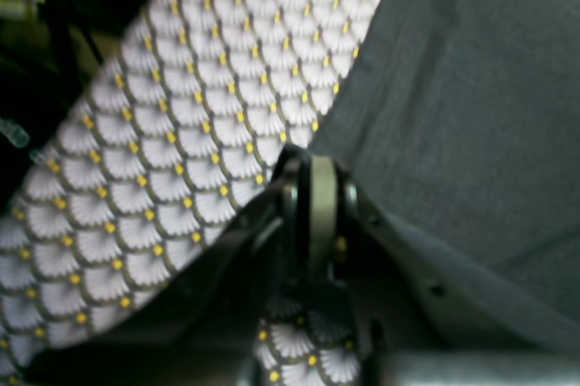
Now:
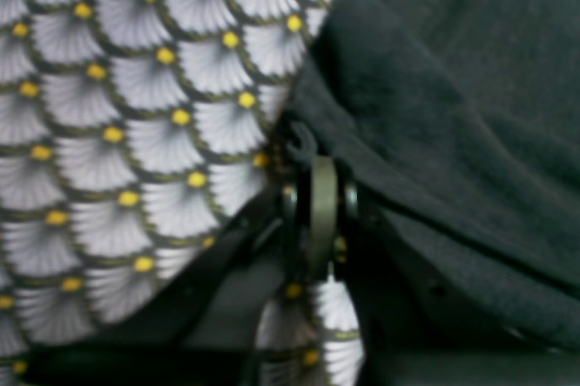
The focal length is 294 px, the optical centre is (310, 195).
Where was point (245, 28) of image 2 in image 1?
[231, 183]
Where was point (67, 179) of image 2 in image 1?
[131, 278]
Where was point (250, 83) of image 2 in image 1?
[234, 214]
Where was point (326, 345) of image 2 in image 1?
[284, 367]
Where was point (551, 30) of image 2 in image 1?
[403, 172]
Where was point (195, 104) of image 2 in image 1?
[203, 229]
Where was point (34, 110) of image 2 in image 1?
[111, 239]
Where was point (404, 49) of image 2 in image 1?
hidden
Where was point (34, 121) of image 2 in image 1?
[111, 245]
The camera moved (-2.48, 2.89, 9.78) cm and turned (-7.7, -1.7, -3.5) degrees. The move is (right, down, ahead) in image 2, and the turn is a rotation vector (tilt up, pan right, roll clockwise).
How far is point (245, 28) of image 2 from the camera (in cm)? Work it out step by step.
Same point in image 1: (231, 183)
Lens distortion: small
With the camera's turn undone = (231, 183) rotated by (7.7, 1.7, 3.5) degrees = (241, 139)
Parallax in y = 139 - 28 = 111 px
Pixels from centre = 139 - 195 = -56 px
Depth = (focal length × move down - pixels from centre × move ahead) / parallax = (294 × 2.89 - (-56) × 9.78) / 111 = (849.66 - (-547.68)) / 111 = 1397.34 / 111 = 12.6 cm
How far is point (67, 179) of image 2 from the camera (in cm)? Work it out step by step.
Same point in image 1: (131, 278)
Lens distortion: small
With the camera's turn undone = (131, 278) rotated by (7.7, 1.7, 3.5) degrees = (144, 225)
Parallax in x = 144 - 67 = 77 px
Pixels from centre = 144 - 310 = -166 px
Depth = (focal length × move right - pixels from centre × move ahead) / parallax = (294 × (-2.48) - (-166) × 9.78) / 77 = (-729.12 - (-1623.48)) / 77 = 894.36 / 77 = 11.6 cm
